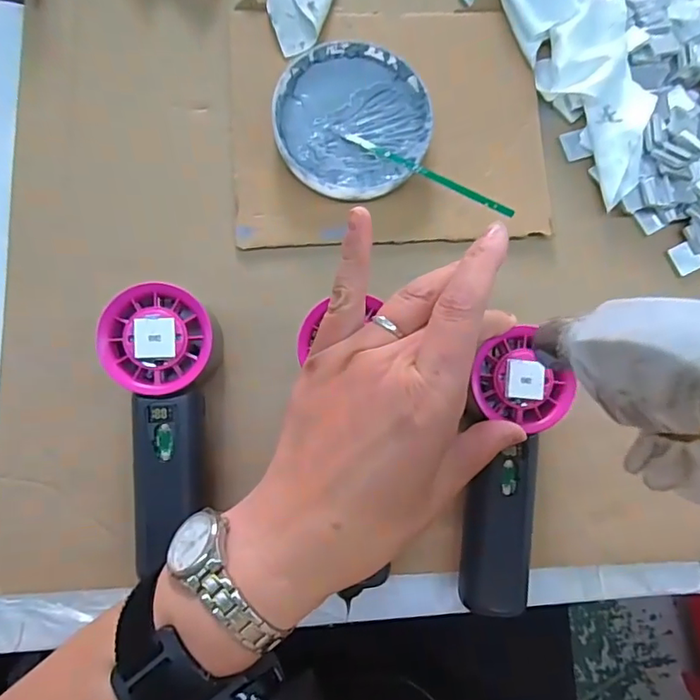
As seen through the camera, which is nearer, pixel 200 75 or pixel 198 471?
pixel 198 471

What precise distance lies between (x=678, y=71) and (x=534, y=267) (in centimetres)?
18.4

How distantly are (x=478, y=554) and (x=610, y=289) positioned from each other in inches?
7.54

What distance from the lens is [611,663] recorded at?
3.343 feet

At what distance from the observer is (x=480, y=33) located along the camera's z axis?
1.221 feet

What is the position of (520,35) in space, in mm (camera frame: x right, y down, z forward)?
(117, -216, 365)

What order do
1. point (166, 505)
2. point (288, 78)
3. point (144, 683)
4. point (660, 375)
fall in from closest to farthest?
point (660, 375) → point (144, 683) → point (166, 505) → point (288, 78)

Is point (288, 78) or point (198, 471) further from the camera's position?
point (288, 78)

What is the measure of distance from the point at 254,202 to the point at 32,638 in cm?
28.3

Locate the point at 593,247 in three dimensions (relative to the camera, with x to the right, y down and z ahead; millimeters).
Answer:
(162, -68, 353)

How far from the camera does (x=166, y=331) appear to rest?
271mm

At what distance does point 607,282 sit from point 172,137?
0.299 m

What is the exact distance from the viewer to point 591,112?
0.356m

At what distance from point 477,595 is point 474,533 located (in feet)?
0.107

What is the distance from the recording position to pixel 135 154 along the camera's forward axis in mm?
331

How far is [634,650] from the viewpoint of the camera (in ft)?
3.370

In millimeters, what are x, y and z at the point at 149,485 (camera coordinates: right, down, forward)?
(-105, 72, 280)

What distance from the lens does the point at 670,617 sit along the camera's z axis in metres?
1.039

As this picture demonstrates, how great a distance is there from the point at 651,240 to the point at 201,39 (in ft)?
1.084

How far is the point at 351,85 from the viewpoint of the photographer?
35.0 cm

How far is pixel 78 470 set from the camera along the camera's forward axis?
31.6 centimetres

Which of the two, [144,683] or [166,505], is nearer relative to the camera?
[144,683]

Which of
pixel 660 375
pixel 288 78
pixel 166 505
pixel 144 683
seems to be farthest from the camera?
pixel 288 78
